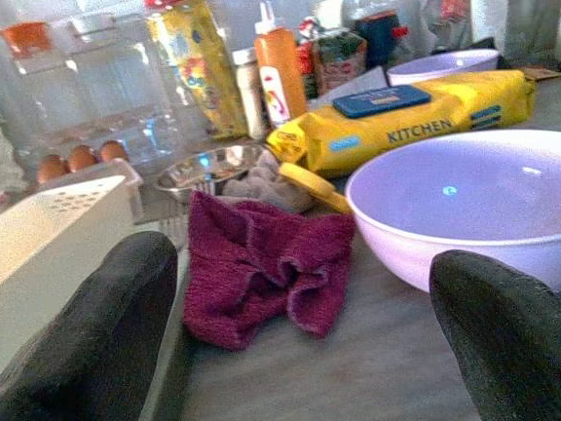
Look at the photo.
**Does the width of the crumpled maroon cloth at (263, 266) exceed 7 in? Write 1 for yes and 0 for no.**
0

